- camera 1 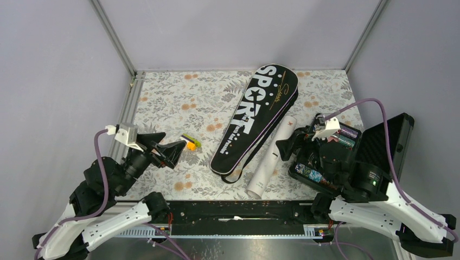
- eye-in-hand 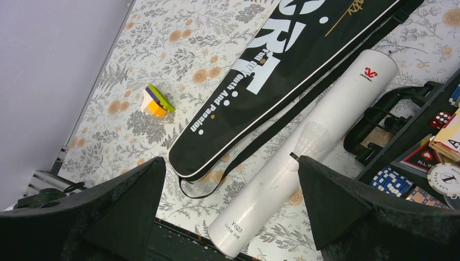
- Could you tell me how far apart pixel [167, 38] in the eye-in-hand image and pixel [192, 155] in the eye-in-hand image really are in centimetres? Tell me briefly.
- It comes to 39cm.
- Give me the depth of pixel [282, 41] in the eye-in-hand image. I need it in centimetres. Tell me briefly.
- About 47cm from the camera.
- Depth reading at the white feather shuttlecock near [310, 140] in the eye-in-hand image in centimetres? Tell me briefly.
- 35cm or so.
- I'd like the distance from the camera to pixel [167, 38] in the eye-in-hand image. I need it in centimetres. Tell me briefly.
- It's 67cm away.
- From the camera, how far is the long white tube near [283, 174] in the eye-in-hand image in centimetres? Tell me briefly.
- Maybe 36cm.
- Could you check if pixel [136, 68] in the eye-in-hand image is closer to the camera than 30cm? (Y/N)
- N
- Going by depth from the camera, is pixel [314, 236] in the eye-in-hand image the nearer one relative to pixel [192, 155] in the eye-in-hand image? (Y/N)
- Y
